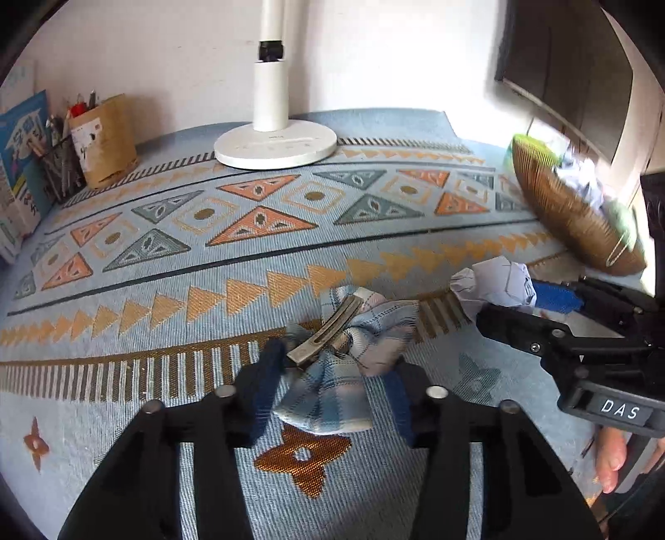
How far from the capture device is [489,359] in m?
0.13

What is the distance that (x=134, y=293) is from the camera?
139mm

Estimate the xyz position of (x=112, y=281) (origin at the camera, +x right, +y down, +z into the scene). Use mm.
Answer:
(-166, 3, 142)

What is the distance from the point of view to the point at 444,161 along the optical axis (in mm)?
316

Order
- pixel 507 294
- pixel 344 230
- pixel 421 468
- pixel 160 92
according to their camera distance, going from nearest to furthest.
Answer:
pixel 421 468, pixel 507 294, pixel 344 230, pixel 160 92

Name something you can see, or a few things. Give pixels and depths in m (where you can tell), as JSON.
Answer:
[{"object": "blue plaid bow hair clip", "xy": [370, 345], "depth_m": 0.113}, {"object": "dark monitor", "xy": [574, 62]}, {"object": "basket", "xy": [574, 224]}]

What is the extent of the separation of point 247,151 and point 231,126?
0.442ft

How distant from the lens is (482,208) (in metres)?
0.24

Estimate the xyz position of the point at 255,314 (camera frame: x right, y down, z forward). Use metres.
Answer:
(-0.042, 0.021, 0.140)

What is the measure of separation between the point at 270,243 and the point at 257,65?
0.794 ft

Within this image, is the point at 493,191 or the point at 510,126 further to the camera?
the point at 510,126

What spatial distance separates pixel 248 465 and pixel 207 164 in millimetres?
300

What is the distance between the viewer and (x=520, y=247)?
8.06 inches

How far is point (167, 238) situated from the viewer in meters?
0.17

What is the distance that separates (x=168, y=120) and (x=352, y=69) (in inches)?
11.92

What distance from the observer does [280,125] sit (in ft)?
0.96

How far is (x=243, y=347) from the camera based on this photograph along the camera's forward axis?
0.413ft

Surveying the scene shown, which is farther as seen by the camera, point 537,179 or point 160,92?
point 160,92
